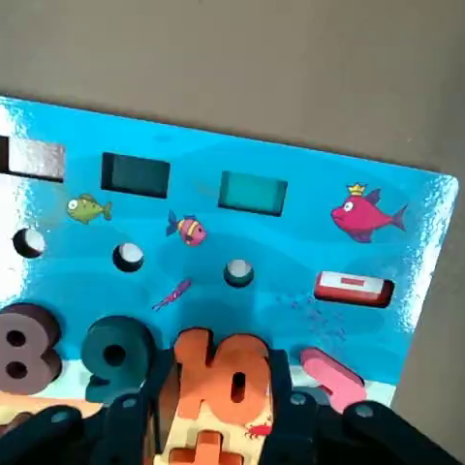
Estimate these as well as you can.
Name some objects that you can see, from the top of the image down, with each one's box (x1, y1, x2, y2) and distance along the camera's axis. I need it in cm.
1. dark green number nine: [81, 316, 155, 403]; 16.5 cm
2. pink puzzle piece: [300, 348, 366, 413]; 16.5 cm

